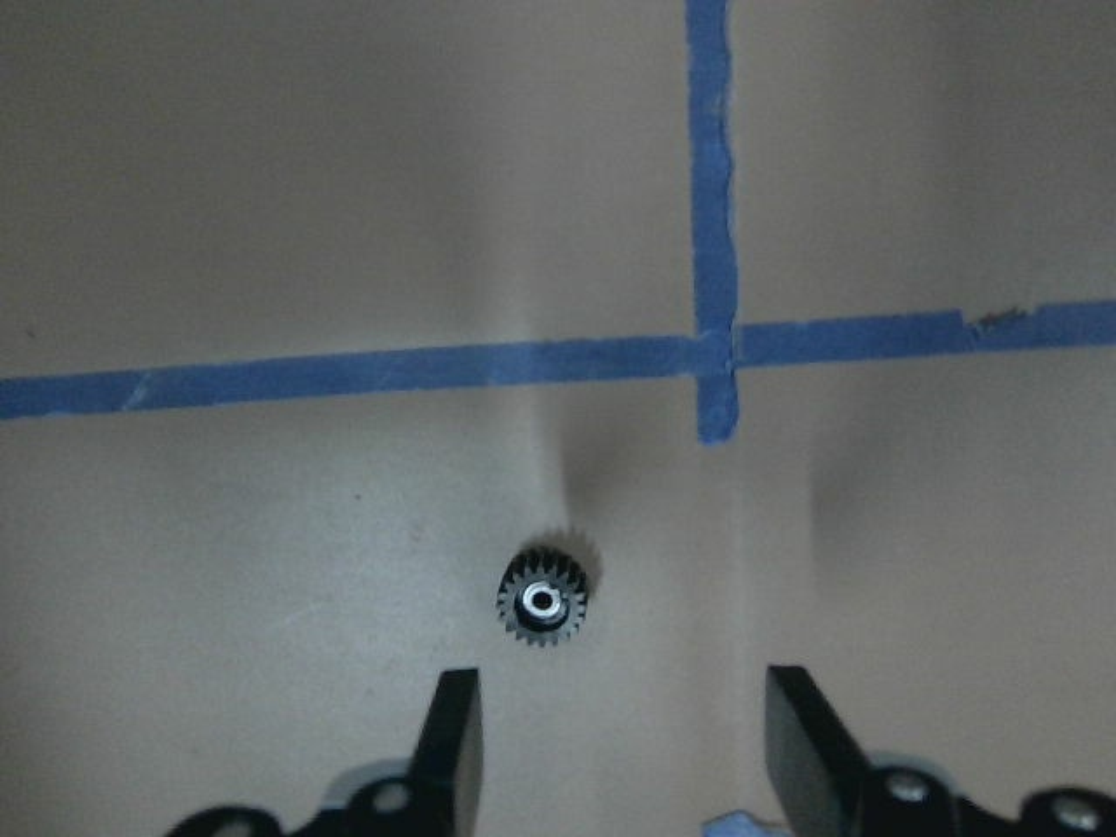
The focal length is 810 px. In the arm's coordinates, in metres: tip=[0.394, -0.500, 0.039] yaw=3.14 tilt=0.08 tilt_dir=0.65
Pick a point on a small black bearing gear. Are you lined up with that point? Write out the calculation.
Small black bearing gear: at (544, 585)
Spot straight below the gripper: (619, 620)
Gap right in the picture ≈ -0.018 m
Gap up in the picture ≈ 0.012 m
Picture right, in the arm's axes = (cos(yaw), sin(yaw)) = (cos(3.14), sin(3.14)) = (-1.000, 0.002)
Picture up, in the arm's axes = (-sin(yaw), cos(yaw)) = (-0.002, -1.000)
Move = gap right × picture right + gap up × picture up = -0.018 × (-1.000, 0.002) + 0.012 × (-0.002, -1.000) = (0.018, -0.012) m
Goal = tip + move = (0.394, -0.500) + (0.018, -0.012) = (0.412, -0.512) m
Length of the move = √(0.018² + (-0.012)²) = 0.022 m
Lined up (within 0.02 m)? 0.022 ≥ 0.02, so no
